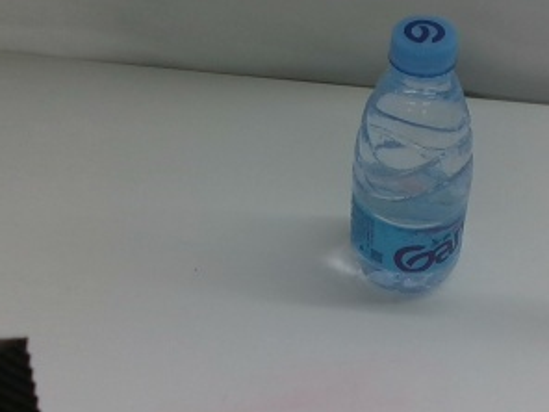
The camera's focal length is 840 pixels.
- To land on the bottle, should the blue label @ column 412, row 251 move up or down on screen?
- up
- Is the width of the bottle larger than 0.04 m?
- yep
